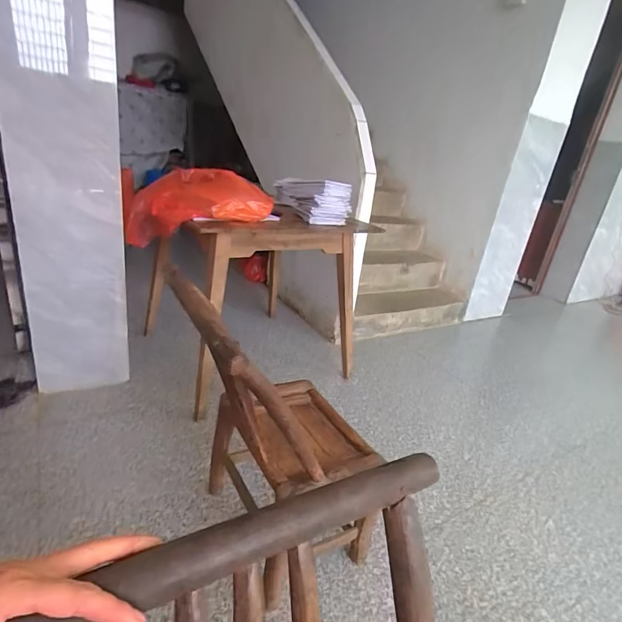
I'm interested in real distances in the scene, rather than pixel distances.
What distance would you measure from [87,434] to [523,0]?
9.148 feet

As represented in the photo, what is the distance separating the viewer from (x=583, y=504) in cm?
115.7

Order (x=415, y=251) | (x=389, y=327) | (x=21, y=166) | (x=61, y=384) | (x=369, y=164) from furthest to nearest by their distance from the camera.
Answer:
1. (x=415, y=251)
2. (x=389, y=327)
3. (x=369, y=164)
4. (x=61, y=384)
5. (x=21, y=166)

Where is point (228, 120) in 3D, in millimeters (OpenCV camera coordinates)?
(-532, -1227, 2574)

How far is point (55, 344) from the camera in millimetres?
1224

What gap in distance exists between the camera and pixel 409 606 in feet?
1.160

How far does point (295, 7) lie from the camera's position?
118.5 centimetres

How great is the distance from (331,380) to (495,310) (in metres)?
1.420

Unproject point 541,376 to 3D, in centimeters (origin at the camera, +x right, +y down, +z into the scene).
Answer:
(113.4, 32.3, 196.1)

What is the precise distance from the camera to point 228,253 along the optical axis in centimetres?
116.7

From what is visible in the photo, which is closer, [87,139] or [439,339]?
[87,139]

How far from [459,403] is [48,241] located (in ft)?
4.940

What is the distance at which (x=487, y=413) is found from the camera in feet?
5.008

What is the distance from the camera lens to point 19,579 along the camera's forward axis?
0.751 ft

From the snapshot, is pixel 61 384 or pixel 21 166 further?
pixel 61 384

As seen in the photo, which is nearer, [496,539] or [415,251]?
[496,539]

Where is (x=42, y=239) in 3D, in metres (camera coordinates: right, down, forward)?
(-0.778, -0.208, 1.157)

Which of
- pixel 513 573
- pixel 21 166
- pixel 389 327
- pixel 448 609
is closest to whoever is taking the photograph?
pixel 448 609

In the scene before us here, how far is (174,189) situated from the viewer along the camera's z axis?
1.160m

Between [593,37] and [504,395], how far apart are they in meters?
1.974

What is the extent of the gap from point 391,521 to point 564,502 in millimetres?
1105

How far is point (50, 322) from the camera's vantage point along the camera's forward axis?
1188 mm

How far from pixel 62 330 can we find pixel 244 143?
174.8cm
